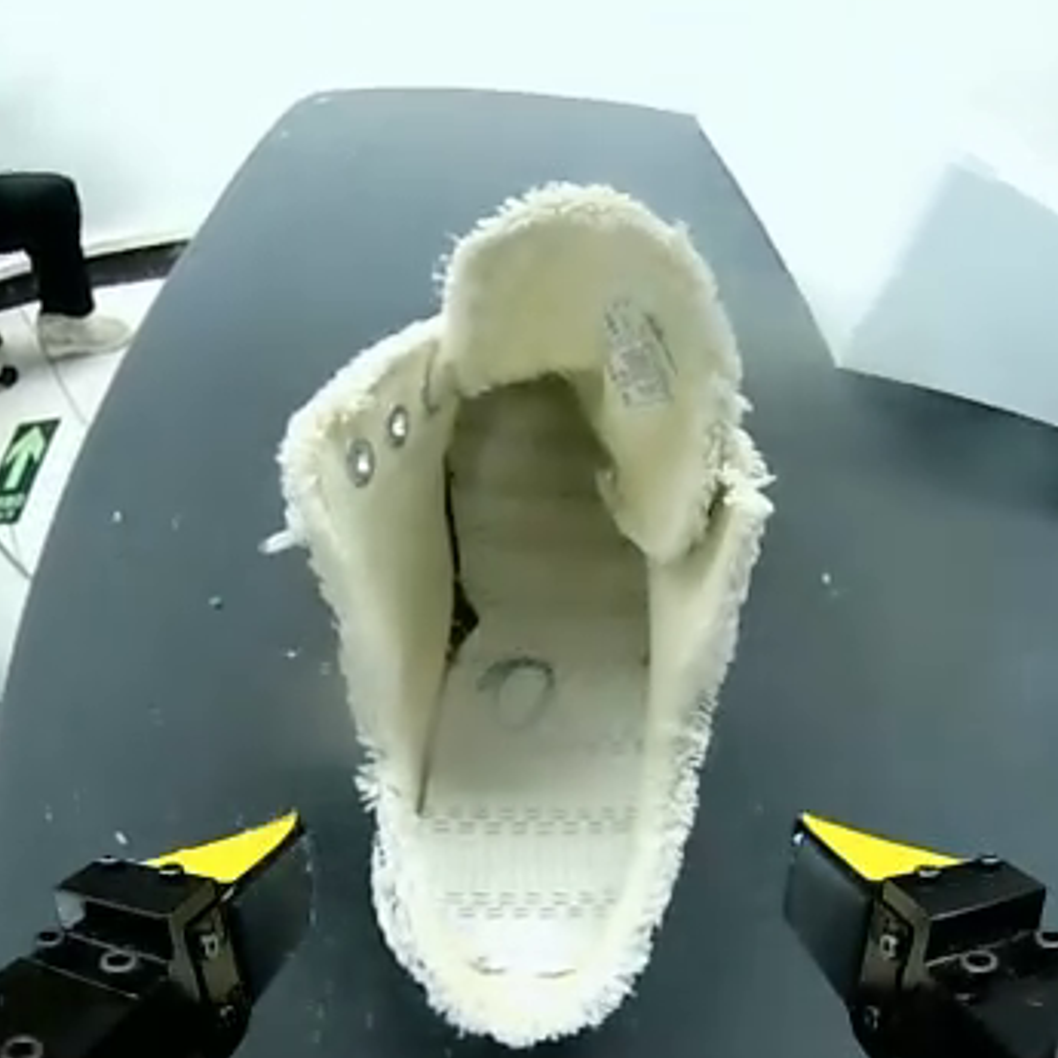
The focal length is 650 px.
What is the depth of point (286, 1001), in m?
0.149
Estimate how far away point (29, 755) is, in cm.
16.5
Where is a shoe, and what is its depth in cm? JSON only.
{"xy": [538, 648], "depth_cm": 20.2}
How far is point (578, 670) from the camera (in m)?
0.200
